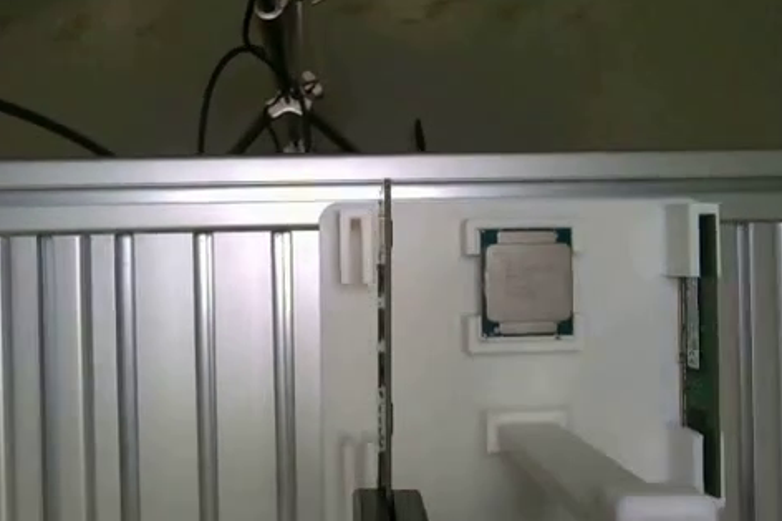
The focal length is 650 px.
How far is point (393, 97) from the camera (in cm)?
120.6
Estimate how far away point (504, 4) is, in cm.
122.6
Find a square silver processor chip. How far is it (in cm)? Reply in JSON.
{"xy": [527, 299], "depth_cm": 31.3}
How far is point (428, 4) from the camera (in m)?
1.222
